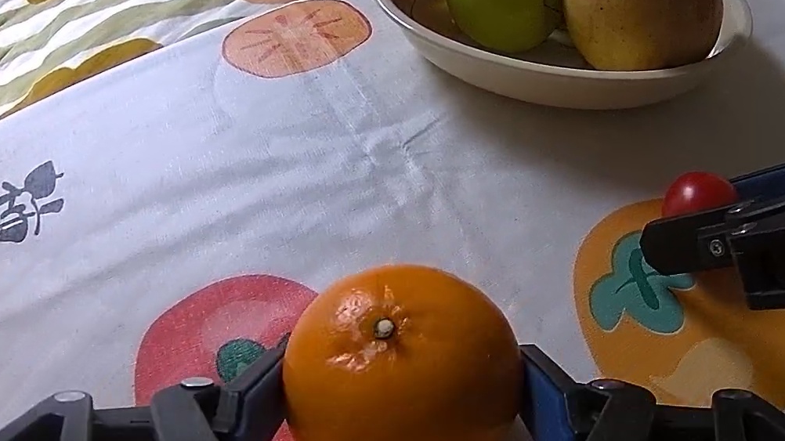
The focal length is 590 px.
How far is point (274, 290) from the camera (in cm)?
20.1
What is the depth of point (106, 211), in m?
0.233
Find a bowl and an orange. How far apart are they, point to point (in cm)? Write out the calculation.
Bowl: pixel (550, 74), depth ≈ 21.7 cm
Orange: pixel (402, 368), depth ≈ 11.9 cm
Offset in the image plane ≈ 10.6 cm
Depth offset = 21.7 - 11.9 = 9.8 cm
Straight-line distance = sqrt(offset in the image plane^2 + depth offset^2) = sqrt(10.6^2 + 9.8^2) = 14.4 cm
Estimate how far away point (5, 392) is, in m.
0.175
